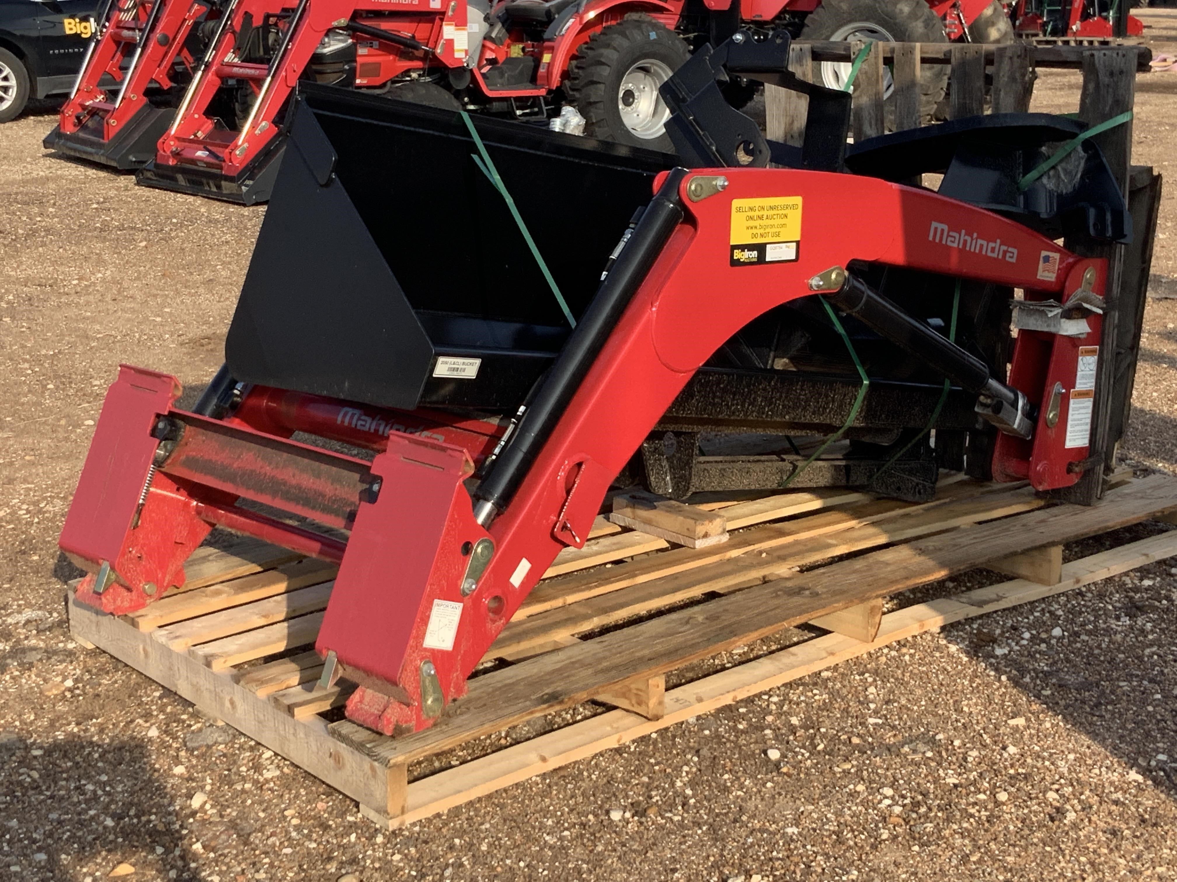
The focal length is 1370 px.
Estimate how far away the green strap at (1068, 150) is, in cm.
415.6
